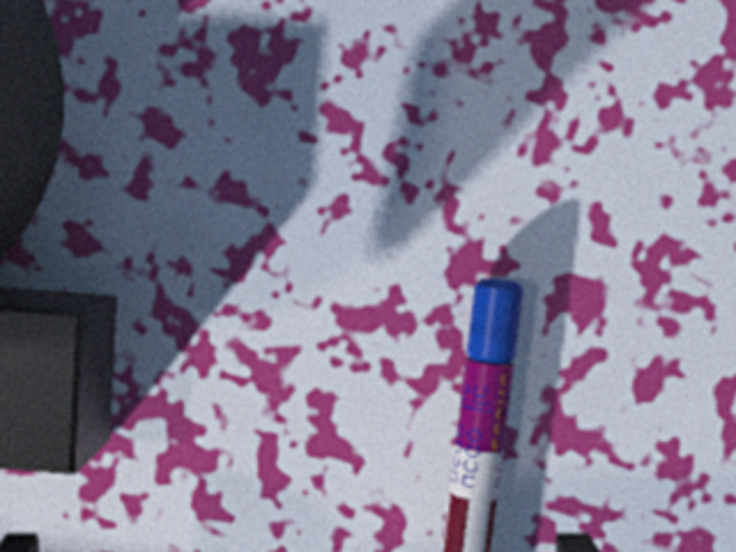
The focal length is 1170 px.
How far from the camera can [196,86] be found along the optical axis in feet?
0.602

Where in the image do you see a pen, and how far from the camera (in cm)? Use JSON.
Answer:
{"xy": [472, 493], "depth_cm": 18.1}

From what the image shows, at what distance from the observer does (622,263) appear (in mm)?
185

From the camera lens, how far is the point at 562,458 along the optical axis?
18.8cm

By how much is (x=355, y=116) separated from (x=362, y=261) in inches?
0.90

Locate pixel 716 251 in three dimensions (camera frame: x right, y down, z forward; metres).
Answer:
(0.054, -0.004, 0.185)

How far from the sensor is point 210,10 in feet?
0.599

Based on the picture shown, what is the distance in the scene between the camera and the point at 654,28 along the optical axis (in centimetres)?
18.2

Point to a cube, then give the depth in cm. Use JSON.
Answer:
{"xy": [14, 378], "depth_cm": 16.4}

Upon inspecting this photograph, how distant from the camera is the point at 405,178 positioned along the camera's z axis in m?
0.185

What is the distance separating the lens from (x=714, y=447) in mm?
188

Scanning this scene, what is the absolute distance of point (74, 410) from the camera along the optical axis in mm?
164

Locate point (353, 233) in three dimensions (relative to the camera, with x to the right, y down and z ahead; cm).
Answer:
(-0.2, -0.7, 18.5)
